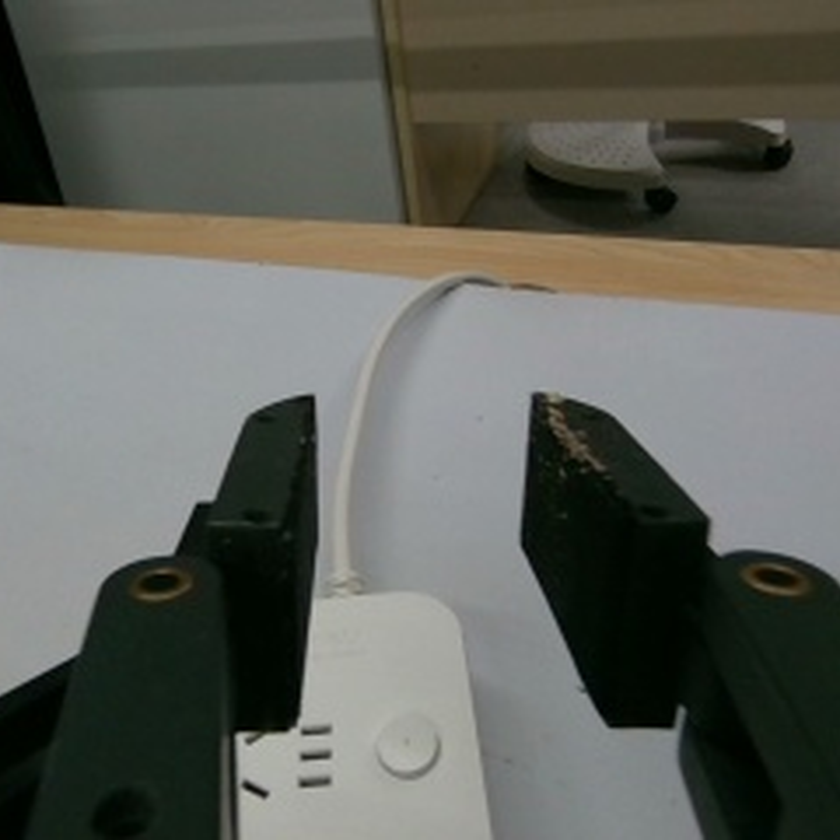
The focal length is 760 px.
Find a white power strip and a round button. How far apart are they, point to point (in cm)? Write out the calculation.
White power strip: at (369, 775), depth ~ 17.4 cm
Round button: at (411, 733), depth ~ 17.8 cm
Difference across the image ~ 1.3 cm
Depth difference = 17.8 - 17.4 = 0.4 cm
Straight-line distance = sqrt(difference across the image**2 + depth difference**2) = sqrt(1.3**2 + 0.4**2) = 1.4 cm
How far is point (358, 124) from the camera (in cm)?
125.3
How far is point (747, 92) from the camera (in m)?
1.107
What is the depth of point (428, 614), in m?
0.205
